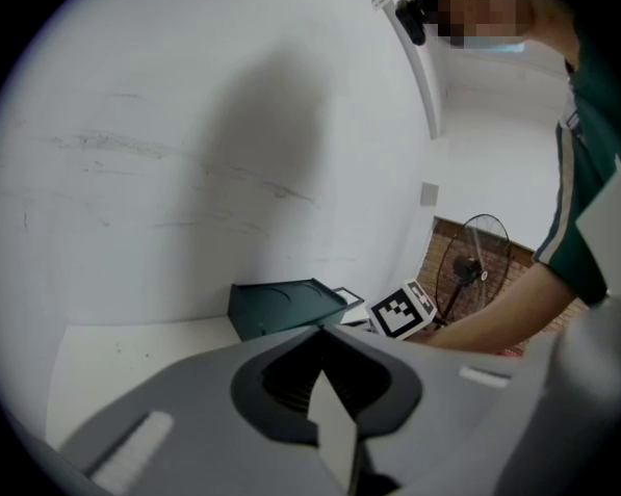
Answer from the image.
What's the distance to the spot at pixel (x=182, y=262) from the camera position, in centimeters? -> 22.1 cm, roughly.
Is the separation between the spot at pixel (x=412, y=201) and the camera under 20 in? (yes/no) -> No.
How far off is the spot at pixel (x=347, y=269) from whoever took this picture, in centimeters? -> Estimated at 62.4 cm.
